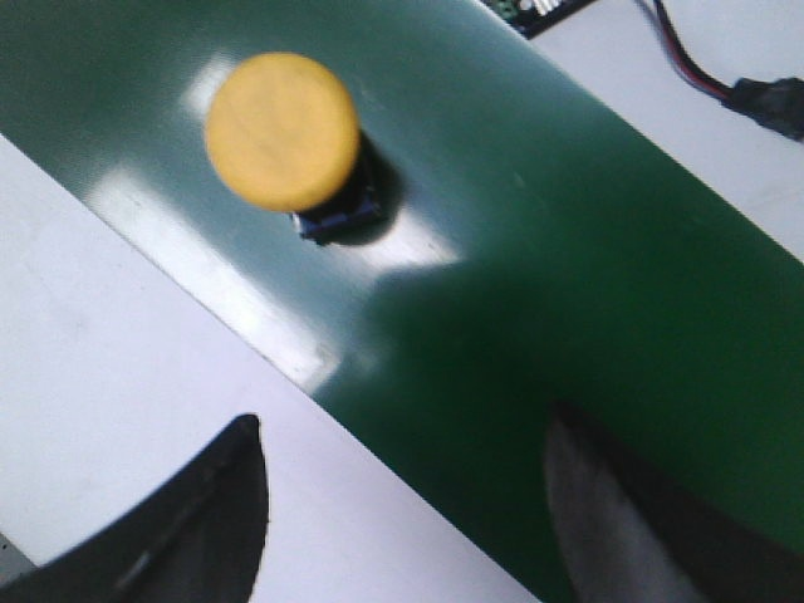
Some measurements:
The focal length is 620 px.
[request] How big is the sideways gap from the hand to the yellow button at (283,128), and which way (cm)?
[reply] 3.0 centimeters left
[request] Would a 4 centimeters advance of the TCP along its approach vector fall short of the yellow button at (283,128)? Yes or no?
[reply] yes
